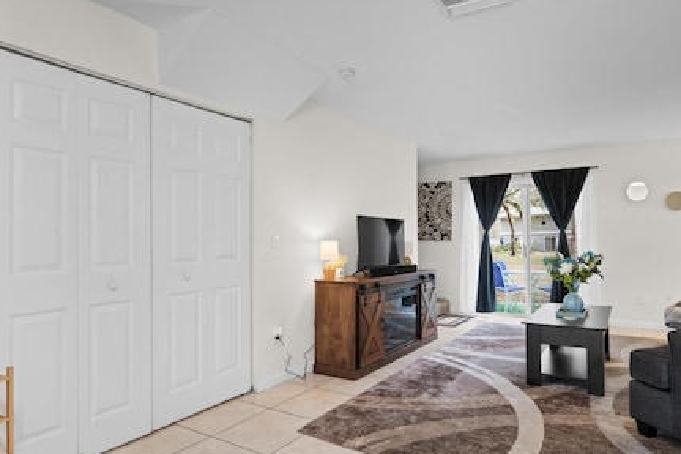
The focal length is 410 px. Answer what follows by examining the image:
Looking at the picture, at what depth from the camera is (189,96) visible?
3.02 m

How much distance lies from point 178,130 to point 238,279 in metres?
1.16

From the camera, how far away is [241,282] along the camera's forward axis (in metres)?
3.34

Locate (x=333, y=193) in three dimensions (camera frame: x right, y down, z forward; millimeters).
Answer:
(-42, -334, 4250)

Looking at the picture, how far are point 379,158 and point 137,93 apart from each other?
2.82 meters

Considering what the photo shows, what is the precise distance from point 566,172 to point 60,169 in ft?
18.8

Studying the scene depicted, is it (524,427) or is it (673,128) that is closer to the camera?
(524,427)

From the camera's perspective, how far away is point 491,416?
8.74 ft

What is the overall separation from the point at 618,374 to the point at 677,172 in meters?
3.20

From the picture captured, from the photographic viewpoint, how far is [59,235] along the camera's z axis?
2.42 m

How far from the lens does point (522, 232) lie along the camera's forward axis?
6112mm

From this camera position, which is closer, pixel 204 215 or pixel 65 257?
pixel 65 257

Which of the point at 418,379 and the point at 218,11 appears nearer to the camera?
the point at 218,11

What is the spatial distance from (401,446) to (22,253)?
7.43 ft

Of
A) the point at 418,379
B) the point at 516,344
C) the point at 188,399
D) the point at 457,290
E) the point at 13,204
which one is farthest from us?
the point at 457,290

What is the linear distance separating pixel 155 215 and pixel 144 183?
0.21 metres

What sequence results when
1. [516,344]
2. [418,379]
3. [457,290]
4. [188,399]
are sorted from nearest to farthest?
[188,399] < [418,379] < [516,344] < [457,290]

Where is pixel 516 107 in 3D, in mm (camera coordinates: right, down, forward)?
(1786, -1192, 4007)

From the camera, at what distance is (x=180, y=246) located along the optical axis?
116 inches

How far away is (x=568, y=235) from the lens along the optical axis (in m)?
5.63

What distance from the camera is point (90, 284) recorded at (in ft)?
8.30

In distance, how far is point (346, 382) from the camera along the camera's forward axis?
3.55m

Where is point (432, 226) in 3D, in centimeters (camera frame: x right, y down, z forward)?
(161, 0, 688)
